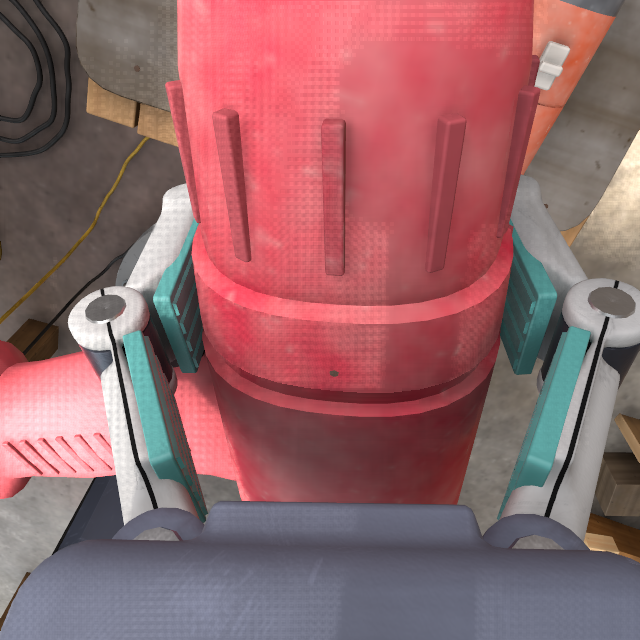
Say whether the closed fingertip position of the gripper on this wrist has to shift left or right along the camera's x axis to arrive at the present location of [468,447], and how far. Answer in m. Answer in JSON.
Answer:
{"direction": "right", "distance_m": 0.027}

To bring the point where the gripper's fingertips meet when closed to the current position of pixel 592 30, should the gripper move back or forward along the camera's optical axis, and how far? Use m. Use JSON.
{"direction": "forward", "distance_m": 0.135}

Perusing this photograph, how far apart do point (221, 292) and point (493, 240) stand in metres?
0.048

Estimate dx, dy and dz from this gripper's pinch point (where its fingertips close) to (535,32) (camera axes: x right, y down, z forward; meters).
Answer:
(0.103, -0.128, 0.138)

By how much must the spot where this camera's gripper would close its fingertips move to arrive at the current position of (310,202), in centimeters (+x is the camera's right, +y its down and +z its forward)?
(-0.9, 0.3, -5.8)

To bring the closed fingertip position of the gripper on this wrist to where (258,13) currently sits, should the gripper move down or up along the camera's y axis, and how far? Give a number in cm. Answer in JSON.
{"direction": "up", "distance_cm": 1.7}

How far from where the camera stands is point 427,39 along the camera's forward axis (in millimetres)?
64

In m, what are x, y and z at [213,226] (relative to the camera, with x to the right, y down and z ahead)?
(-0.018, -0.016, 0.089)

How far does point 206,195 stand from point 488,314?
0.173 feet

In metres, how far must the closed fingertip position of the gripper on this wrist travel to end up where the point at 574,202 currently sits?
0.311

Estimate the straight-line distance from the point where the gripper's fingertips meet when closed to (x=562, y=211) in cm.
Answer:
31.0

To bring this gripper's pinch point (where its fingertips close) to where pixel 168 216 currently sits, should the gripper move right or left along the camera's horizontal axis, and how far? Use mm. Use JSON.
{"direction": "left", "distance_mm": 44}

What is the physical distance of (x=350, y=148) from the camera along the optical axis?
0.071 m

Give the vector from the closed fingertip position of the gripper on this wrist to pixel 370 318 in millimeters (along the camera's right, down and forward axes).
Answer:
(1, 20, -48)

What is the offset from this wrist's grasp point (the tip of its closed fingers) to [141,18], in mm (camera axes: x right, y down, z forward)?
(-121, -171, 202)

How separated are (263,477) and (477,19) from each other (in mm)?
100

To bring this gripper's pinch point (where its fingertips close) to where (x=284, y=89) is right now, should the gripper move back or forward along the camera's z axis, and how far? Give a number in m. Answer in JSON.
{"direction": "back", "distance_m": 0.067}

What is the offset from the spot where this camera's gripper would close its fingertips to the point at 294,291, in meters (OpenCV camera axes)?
(-0.012, 0.016, -0.047)

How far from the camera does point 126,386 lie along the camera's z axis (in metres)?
0.090

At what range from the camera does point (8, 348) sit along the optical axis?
7.06 inches
